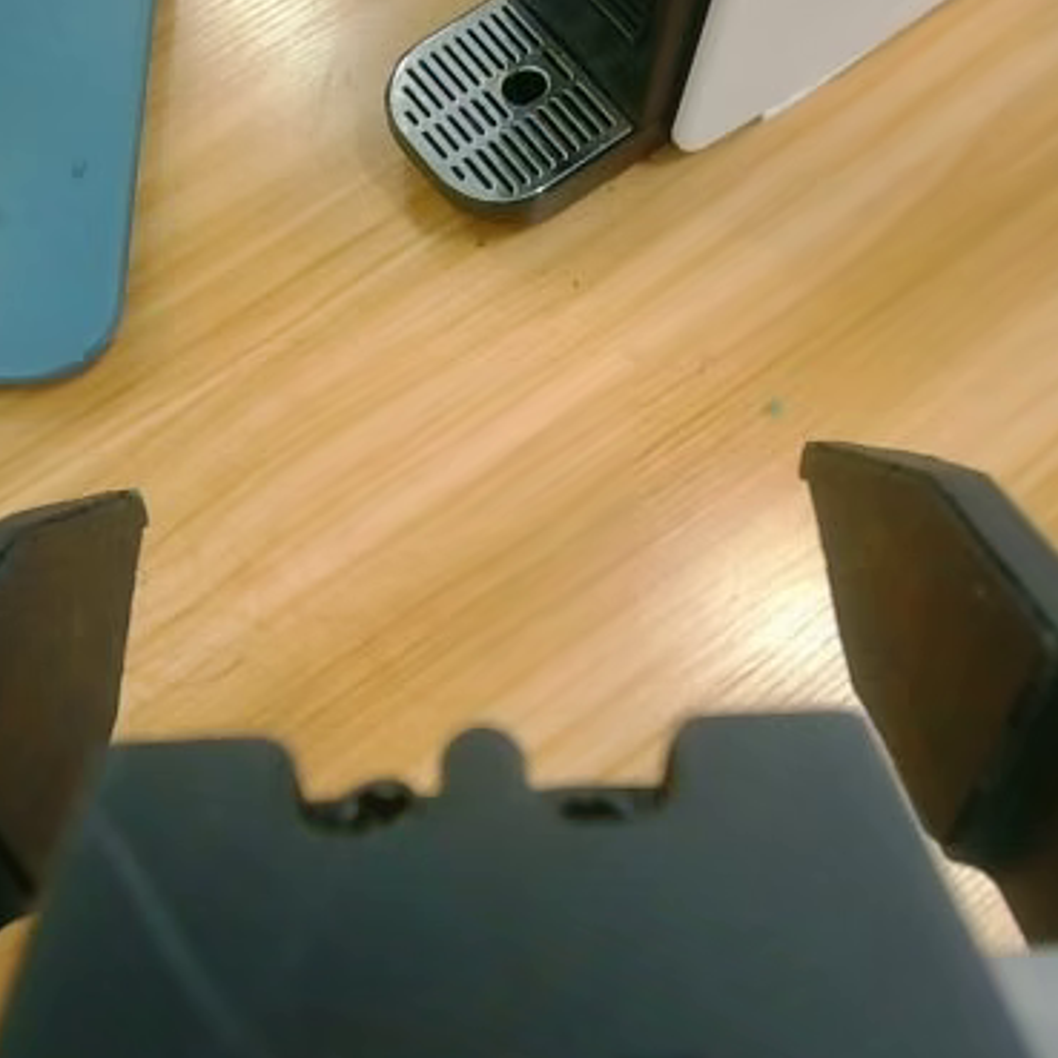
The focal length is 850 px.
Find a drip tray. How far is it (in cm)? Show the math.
Location: (497, 113)
Opposite edges: (427, 38), (568, 190)
Size in the image = sqrt((568 - 427)^2 + (190 - 38)^2) = 207 px
Real size ≈ 8.6 cm
Distance from the camera = focal length * real size / size in the image = 850 * 8.6 / 207 = 35.3 cm
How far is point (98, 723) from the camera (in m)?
0.102
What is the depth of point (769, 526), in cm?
32.0
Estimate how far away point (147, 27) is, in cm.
36.5
